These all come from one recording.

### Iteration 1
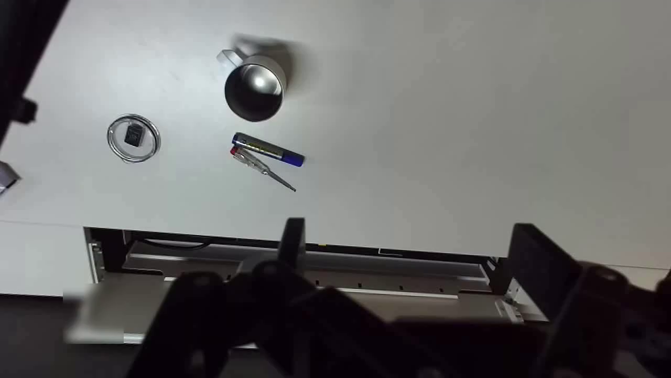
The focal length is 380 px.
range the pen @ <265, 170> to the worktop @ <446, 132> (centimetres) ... 34
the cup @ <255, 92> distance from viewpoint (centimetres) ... 62

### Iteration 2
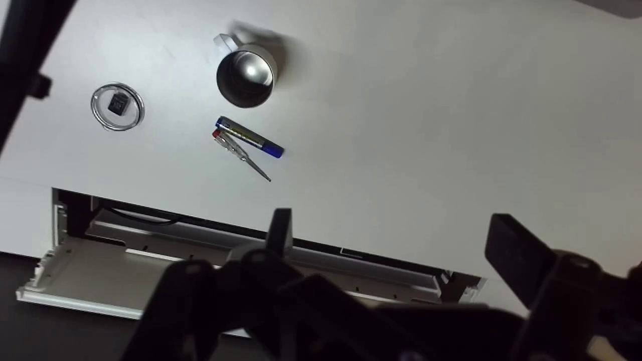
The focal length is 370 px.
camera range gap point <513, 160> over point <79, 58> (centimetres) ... 14
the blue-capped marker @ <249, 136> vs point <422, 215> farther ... point <422, 215>
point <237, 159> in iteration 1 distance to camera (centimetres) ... 70
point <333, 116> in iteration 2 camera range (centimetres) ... 67
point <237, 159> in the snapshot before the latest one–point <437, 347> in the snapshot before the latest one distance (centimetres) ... 66
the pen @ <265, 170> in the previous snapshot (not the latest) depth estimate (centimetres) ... 71
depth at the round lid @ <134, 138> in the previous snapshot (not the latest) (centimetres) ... 66
